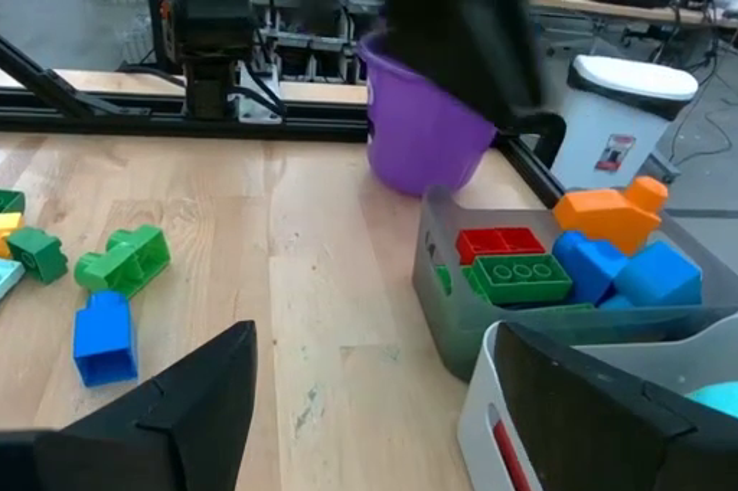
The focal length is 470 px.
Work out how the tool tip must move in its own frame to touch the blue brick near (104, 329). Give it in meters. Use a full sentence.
The TCP reaches the blue brick near (104, 329) after a tool-frame translation of 0.150 m left, 0.081 m down and 0.153 m forward.
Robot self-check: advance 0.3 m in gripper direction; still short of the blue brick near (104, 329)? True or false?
false
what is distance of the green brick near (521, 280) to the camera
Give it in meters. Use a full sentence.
The estimated depth of the green brick near (521, 280) from the camera is 0.331 m.
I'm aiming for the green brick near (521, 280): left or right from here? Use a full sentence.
The side of the gripper that the green brick near (521, 280) is on is the right.
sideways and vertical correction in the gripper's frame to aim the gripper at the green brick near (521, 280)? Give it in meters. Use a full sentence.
To center the green brick near (521, 280) on the tool axis, the gripper moves 0.120 m right and 0.072 m down.
